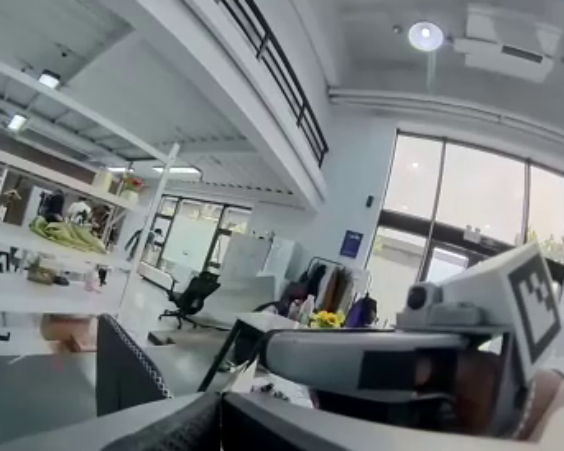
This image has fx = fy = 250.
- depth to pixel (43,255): 146.7 cm.
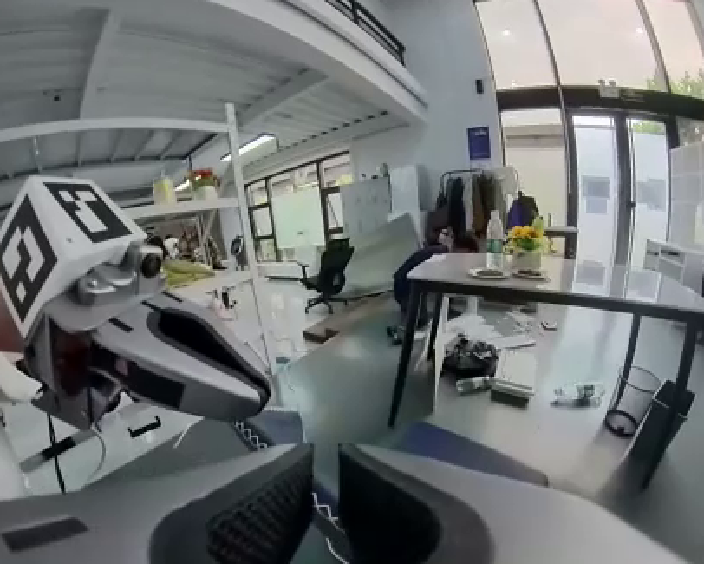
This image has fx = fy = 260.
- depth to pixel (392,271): 395.4 cm.
